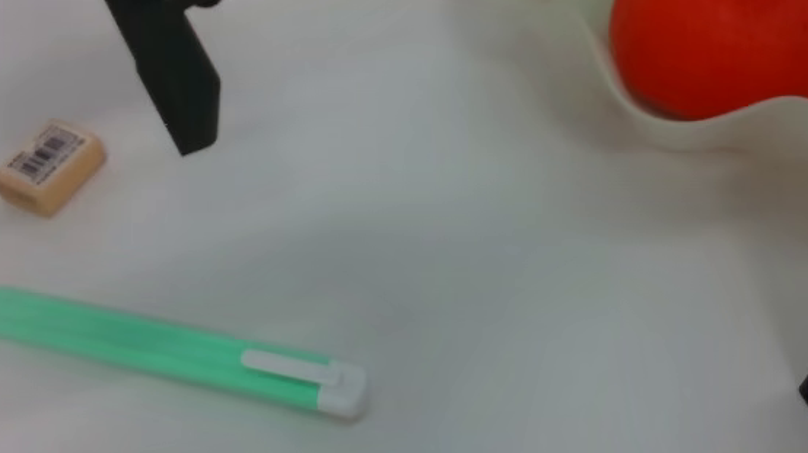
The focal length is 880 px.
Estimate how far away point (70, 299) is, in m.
0.284
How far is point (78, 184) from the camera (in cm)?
30.8
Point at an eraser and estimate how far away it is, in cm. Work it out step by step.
Location: (44, 176)
Endpoints: (14, 203), (86, 131)
Apparent size = √((86 - 14)² + (203 - 131)²) = 102 px
True size ≈ 3.5 cm
Depth = focal length · true size / apparent size = 880 · 3.5 / 102 = 30.2 cm
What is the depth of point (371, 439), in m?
0.256
